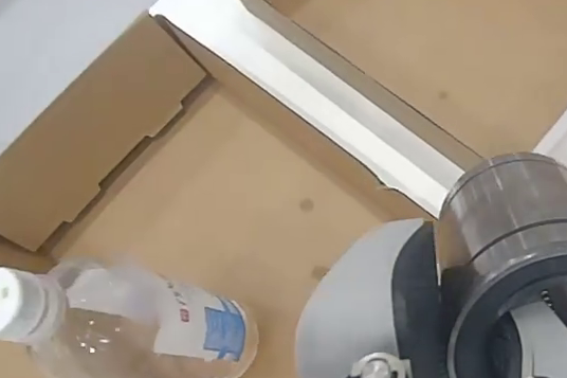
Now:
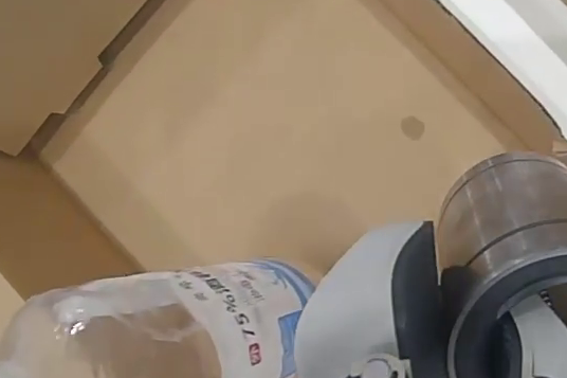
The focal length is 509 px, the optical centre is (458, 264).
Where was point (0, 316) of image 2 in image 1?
[13, 344]
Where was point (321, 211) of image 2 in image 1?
[246, 266]
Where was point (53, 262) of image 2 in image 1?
hidden
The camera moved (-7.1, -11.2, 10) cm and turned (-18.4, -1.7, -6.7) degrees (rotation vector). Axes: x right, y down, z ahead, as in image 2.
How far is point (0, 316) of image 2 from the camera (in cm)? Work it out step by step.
Match in image 1: (13, 344)
Lens distortion: too large to triangulate
Estimated depth: about 22.9 cm
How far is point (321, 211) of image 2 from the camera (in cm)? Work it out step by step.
Match in image 1: (246, 266)
Lens distortion: small
Without the rotation = (246, 266) rotated by (18.4, 1.7, 6.7) degrees = (263, 72)
Shift in y = 72 - 211 = -139 px
Pixels from centre = 72 - 264 = -192 px
Depth = (focal length * move down - pixels from centre * move ahead) / shift = (509 * (-11.2) - (-192) * 10) / (-139) = (-5700.8 - (-1920)) / (-139) = -3780.8 / (-139) = 27.2 cm
